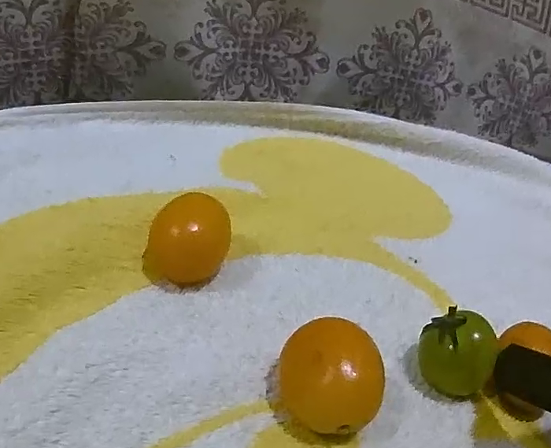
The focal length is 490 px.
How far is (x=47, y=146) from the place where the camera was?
0.970 ft

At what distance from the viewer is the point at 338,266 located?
238mm

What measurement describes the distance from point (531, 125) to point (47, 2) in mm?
524

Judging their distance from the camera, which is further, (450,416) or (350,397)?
(450,416)

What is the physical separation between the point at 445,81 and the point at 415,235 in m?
0.276

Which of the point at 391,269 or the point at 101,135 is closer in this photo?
the point at 391,269

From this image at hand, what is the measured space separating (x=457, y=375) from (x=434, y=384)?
1.1 cm

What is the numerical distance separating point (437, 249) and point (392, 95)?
25.2 centimetres

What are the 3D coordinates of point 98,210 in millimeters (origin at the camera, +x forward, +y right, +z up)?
(237, -89, 9)

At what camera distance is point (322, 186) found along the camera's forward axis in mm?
310

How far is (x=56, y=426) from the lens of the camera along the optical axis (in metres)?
0.136

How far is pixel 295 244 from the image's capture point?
24.7cm

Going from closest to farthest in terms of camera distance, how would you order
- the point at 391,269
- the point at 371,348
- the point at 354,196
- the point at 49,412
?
the point at 49,412, the point at 371,348, the point at 391,269, the point at 354,196

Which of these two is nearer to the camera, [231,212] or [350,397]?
[350,397]

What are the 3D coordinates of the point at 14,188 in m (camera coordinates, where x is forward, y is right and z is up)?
(0.244, -0.143, 0.026)

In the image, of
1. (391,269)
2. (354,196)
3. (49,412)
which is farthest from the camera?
(354,196)

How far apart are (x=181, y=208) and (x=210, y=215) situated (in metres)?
0.013

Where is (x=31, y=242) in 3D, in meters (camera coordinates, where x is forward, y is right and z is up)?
(0.204, -0.111, -0.005)

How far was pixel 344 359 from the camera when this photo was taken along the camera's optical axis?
0.155 meters

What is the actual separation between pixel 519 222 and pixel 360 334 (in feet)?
0.742

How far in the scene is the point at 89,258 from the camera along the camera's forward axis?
0.672 feet

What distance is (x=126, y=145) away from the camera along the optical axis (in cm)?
31.5

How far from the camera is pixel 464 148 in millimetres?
396
